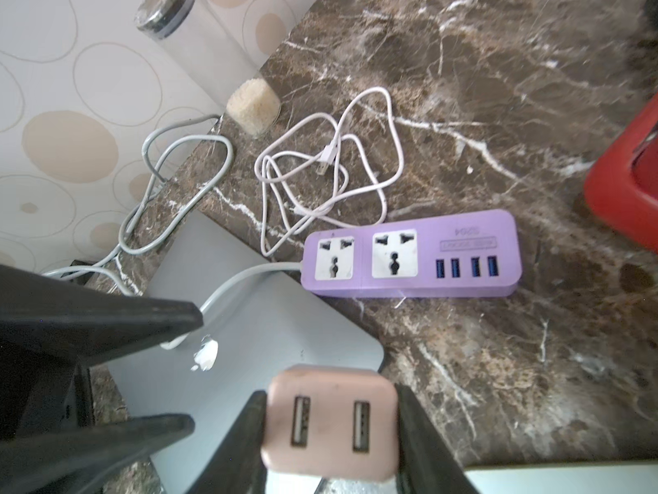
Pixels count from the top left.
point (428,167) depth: 0.25 meters
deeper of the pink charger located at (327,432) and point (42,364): point (42,364)
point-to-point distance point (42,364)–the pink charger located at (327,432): 0.14 meters
